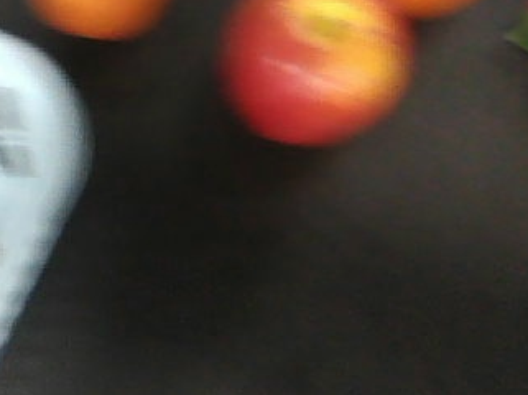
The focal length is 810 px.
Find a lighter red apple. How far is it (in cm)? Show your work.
Pixel: (313, 48)
Opposite edges: (238, 111), (389, 0)
Size in the image = √((389 − 238)² + (111 − 0)²) = 187 px
Actual size ≈ 9.1 cm
Distance from the camera = focal length × actual size ÷ size in the image = 810 × 9.1 ÷ 187 = 39.4 cm
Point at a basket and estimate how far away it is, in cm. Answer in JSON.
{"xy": [5, 124], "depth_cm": 36.5}
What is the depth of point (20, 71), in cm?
32.3
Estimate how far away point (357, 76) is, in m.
0.388
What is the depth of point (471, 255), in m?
0.439
